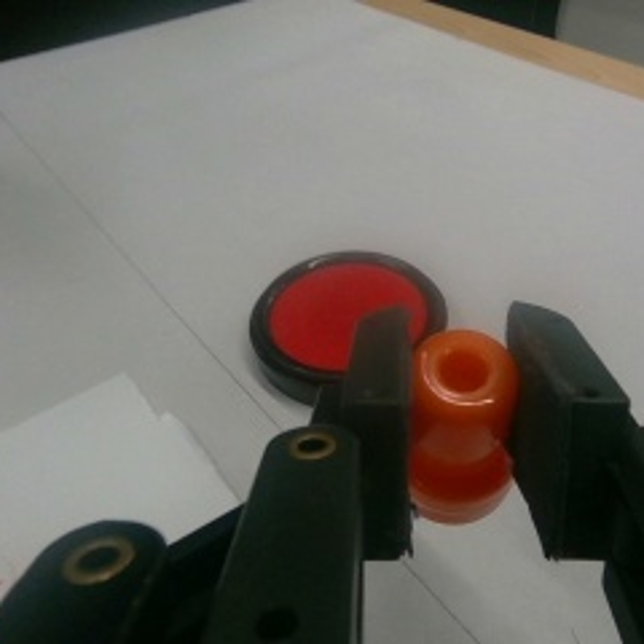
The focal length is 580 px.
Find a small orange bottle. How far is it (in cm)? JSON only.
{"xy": [465, 371], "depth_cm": 9.7}
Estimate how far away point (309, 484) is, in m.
0.064
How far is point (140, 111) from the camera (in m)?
0.354
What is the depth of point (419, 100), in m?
0.357
